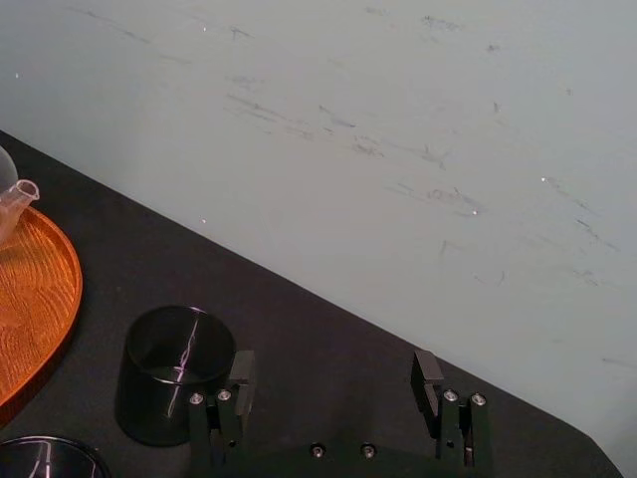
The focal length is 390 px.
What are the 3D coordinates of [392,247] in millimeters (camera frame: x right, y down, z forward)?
(75, 2, 412)

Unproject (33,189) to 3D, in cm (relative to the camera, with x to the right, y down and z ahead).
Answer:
(-20.2, -3.9, 27.3)

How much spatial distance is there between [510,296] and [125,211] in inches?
17.07

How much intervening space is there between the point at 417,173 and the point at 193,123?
0.812 ft

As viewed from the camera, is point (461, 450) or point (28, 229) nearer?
point (461, 450)

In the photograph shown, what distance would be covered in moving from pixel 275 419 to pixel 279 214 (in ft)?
0.725

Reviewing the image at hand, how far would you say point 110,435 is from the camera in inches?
9.36

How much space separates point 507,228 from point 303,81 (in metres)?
0.241

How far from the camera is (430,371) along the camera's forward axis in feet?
0.535

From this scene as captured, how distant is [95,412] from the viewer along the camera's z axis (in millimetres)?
246

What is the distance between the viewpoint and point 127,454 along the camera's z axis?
0.760ft

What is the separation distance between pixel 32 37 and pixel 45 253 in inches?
11.49

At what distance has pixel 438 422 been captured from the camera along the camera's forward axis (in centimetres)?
14.6

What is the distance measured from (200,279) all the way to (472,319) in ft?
0.938

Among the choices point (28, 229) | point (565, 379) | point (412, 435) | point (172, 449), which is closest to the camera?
point (172, 449)

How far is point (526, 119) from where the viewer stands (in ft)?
1.094

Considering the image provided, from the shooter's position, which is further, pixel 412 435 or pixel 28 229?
pixel 28 229

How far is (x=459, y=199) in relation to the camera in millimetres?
374

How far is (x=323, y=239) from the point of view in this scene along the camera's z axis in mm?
432

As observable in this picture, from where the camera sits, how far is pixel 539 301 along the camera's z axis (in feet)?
1.262

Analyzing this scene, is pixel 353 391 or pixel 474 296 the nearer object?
pixel 353 391

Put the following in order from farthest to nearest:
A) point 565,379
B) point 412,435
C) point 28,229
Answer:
point 565,379
point 28,229
point 412,435

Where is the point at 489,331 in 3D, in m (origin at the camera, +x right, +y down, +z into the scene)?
(0.178, 0.091, 0.412)
